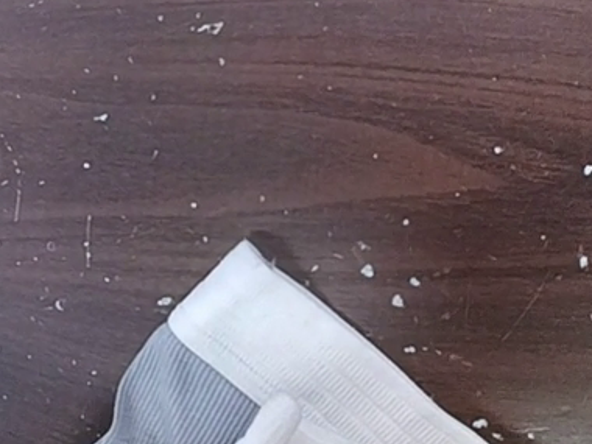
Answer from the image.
From the camera's viewpoint, the closer of pixel 268,55 and pixel 427,435 is pixel 427,435.
Seen from the camera, pixel 285,390 lies at a depth of 14.8 cm.
Between pixel 223,35 and pixel 570,433, the nearer to the camera turns out to be pixel 570,433.
Relative to the camera, pixel 42,122 sits at a depth of 18.5 cm.
